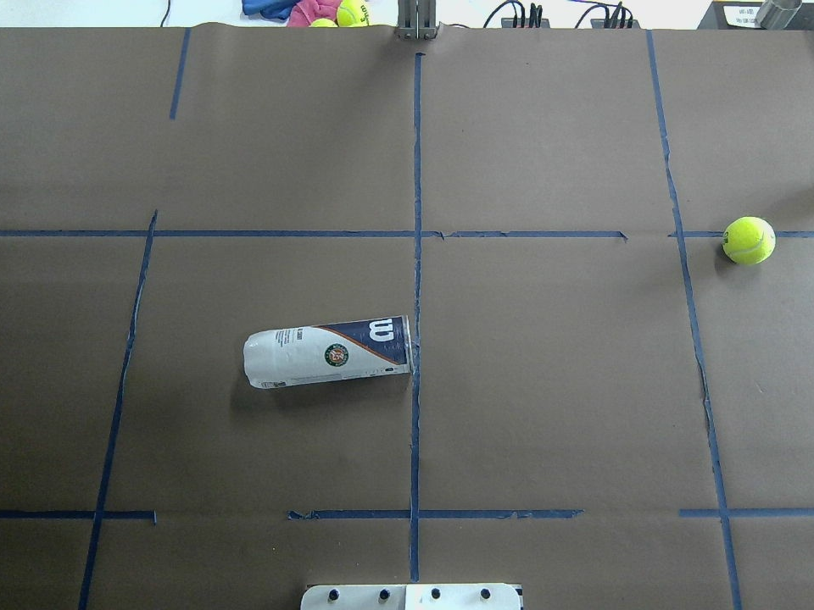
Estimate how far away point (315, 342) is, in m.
0.760
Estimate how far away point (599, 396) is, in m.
0.815
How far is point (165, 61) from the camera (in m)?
1.013
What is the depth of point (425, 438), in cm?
78.9
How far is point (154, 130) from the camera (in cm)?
96.1
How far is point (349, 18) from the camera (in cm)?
111.3
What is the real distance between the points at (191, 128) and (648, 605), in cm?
95.2
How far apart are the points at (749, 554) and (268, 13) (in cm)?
123.1
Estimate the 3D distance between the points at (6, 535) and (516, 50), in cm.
103.4
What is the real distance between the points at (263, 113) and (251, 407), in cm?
48.9
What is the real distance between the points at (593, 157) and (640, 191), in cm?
9.3
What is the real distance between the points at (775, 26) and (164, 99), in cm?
107.9
